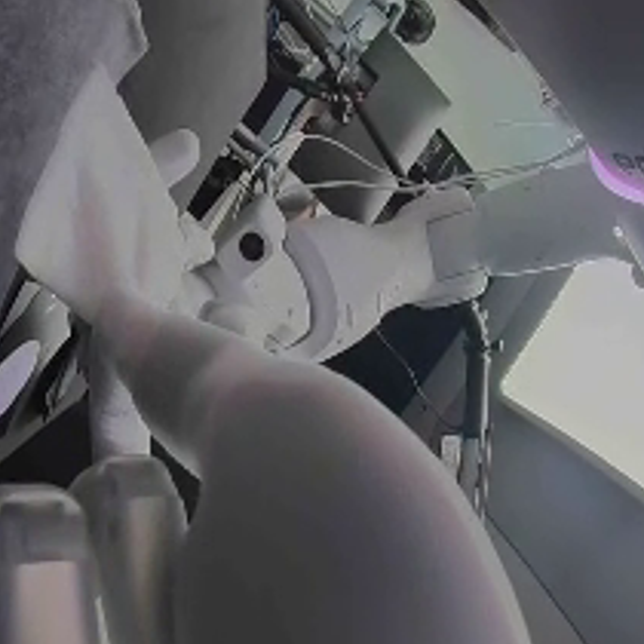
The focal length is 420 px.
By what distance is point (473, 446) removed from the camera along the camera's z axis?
769 millimetres

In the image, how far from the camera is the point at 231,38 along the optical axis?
439 mm

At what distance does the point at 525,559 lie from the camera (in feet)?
5.06

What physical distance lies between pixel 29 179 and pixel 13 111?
54 mm

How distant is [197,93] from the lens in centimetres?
44.5

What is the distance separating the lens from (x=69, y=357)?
1.445 ft

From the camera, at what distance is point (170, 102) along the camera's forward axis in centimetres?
38.9

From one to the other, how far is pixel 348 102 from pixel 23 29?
764 millimetres

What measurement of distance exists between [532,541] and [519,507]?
15.6cm

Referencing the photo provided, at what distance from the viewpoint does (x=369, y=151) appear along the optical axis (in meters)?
1.47

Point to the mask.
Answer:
(105,207)

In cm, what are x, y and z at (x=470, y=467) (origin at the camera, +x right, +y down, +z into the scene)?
(29.3, 20.7, 76.4)

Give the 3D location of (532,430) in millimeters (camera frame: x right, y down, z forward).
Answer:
(1032, 362, 1900)

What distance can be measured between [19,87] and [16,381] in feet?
0.90

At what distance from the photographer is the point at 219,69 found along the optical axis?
464 mm
